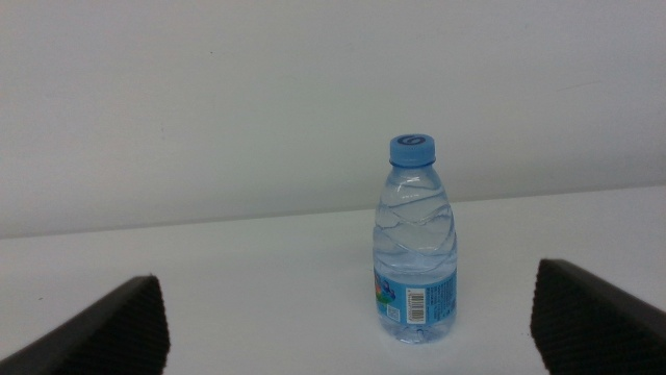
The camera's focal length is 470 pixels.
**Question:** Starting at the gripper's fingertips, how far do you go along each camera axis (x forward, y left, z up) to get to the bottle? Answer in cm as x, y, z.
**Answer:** (21.2, -5.5, -0.6)

